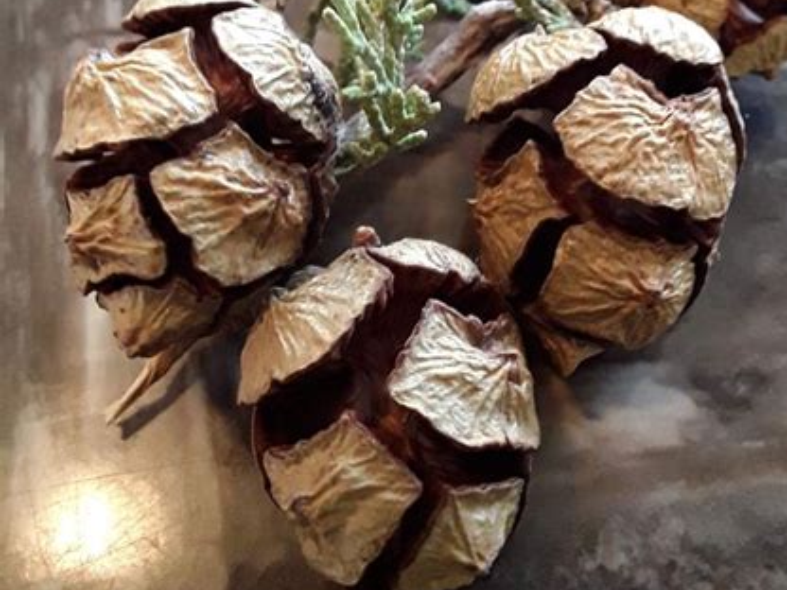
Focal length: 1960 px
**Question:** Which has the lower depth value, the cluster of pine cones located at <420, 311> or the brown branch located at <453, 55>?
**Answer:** cluster of pine cones

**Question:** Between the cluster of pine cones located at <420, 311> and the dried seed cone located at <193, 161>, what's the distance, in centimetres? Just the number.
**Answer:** 2.2

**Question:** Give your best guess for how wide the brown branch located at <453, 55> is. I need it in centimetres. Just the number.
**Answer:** 0.4

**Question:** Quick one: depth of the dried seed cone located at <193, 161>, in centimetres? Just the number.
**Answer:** 15.9

